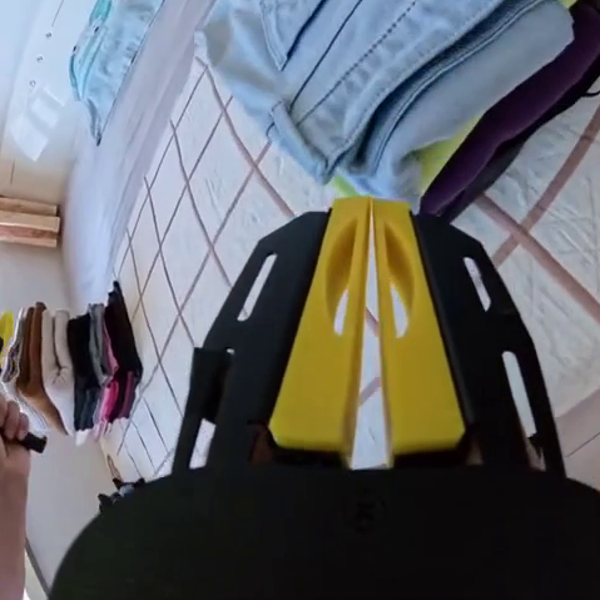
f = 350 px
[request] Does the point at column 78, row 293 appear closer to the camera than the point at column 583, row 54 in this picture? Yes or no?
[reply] No
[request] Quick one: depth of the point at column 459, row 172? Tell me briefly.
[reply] Approximately 26.4 centimeters.
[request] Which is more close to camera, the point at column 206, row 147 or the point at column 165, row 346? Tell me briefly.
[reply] The point at column 206, row 147, I think.
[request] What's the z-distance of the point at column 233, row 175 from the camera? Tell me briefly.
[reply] Close to 63.9 centimeters.
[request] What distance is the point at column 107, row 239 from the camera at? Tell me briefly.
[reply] I'd say 123.9 centimeters.
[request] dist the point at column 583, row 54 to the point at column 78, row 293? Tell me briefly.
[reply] The distance is about 197.4 centimeters.
